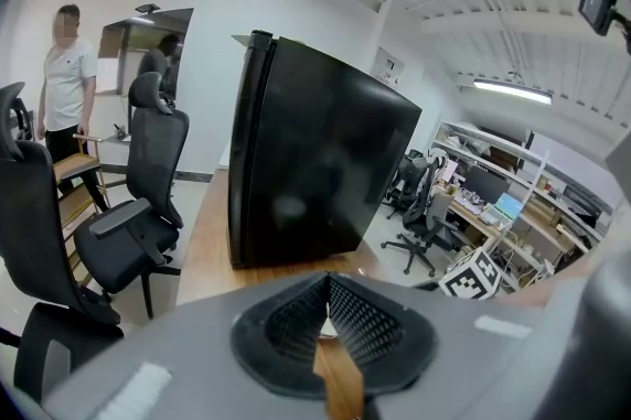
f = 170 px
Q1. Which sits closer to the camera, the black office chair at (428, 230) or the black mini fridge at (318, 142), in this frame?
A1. the black mini fridge

